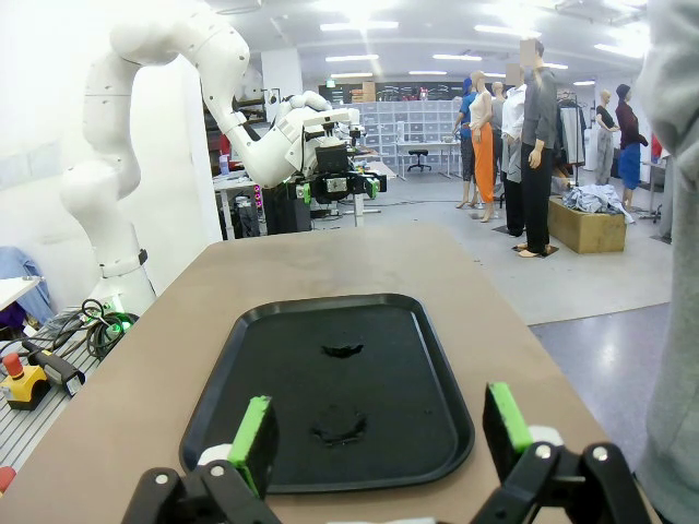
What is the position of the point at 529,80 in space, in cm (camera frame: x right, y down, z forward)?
(144.2, -157.9, 265.0)

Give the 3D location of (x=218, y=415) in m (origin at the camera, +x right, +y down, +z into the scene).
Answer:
(-0.136, 0.144, 0.374)

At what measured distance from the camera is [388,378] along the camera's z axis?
0.41m

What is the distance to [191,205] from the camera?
178.1cm

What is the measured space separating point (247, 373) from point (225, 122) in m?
0.49

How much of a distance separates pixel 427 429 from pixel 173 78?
183.9 cm

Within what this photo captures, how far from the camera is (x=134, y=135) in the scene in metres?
1.61

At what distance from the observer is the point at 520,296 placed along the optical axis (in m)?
2.50

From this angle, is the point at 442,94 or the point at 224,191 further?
the point at 442,94

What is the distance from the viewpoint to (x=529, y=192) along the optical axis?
3.04m

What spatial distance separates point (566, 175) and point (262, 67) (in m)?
4.45

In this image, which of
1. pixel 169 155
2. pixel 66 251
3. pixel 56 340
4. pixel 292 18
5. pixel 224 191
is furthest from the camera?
pixel 292 18

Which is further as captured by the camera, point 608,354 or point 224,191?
point 224,191

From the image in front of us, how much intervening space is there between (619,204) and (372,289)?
360.3 centimetres

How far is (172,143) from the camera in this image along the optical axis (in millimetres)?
1651

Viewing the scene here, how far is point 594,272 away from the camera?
2744 millimetres

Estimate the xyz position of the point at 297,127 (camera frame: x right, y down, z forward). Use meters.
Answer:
(-0.093, -0.265, 0.656)

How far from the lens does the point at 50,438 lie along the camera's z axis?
329 millimetres

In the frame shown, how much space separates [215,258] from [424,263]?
0.46 meters

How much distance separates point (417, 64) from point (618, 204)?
3675mm

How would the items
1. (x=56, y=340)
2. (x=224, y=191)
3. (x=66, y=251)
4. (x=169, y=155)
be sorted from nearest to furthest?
(x=56, y=340), (x=169, y=155), (x=66, y=251), (x=224, y=191)

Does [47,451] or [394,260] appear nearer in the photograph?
[47,451]

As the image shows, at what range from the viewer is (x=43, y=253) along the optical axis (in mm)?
1797
